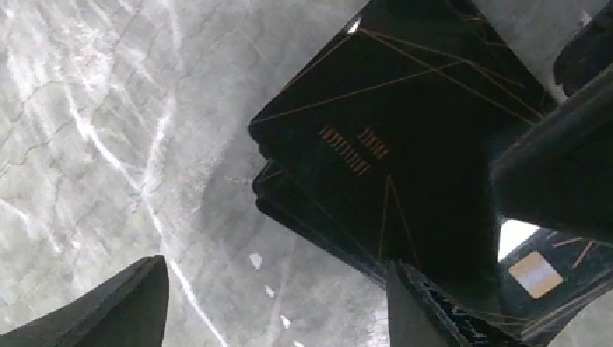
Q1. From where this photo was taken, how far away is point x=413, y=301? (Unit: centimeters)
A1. approx. 11 centimeters

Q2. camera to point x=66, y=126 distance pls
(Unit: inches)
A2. approx. 6 inches

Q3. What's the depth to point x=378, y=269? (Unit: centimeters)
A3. approx. 16 centimeters

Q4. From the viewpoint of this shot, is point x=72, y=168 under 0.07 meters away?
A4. no

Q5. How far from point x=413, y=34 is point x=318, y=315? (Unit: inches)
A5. approx. 3 inches

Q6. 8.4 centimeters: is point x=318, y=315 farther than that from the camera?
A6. yes

